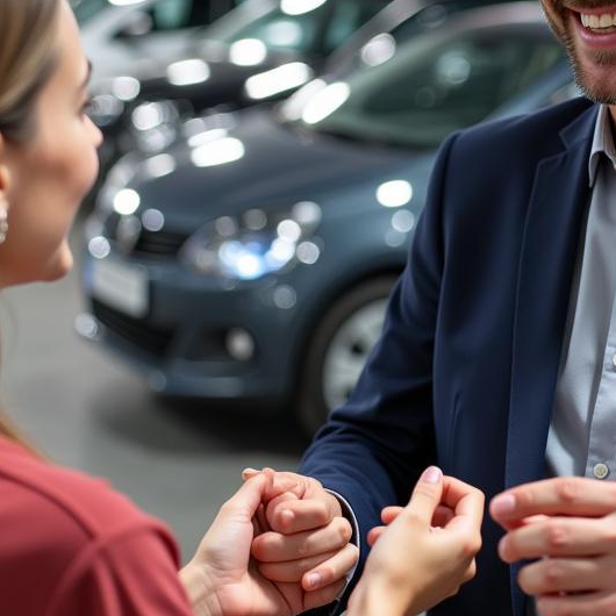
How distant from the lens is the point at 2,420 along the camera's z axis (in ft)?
3.39

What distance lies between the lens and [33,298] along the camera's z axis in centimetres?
765

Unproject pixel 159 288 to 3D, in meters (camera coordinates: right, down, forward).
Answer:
(-0.51, -0.07, 4.77)

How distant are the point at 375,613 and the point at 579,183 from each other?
26.0 inches

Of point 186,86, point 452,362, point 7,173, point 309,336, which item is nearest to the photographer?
point 7,173

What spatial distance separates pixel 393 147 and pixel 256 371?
96 cm

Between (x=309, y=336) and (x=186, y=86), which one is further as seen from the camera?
(x=186, y=86)

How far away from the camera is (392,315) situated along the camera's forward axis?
1867 millimetres

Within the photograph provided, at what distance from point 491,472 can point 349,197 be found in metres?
3.09

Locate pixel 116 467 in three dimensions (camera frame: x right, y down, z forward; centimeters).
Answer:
(-66, 55, 488)

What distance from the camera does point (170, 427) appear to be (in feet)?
17.4

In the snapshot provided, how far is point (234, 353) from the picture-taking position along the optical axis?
4755mm

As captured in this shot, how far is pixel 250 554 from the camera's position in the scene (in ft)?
5.10

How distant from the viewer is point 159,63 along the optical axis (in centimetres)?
891

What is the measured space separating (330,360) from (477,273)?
304 cm

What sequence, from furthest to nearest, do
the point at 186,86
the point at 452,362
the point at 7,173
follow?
the point at 186,86 → the point at 452,362 → the point at 7,173

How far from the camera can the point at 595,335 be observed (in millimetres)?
1615

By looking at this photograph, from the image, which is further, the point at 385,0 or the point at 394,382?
the point at 385,0

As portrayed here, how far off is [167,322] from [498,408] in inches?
127

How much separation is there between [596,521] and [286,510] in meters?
0.42

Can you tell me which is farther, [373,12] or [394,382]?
[373,12]

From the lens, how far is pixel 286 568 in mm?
1550

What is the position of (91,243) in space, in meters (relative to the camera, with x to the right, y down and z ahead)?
(-0.82, -0.24, 5.24)
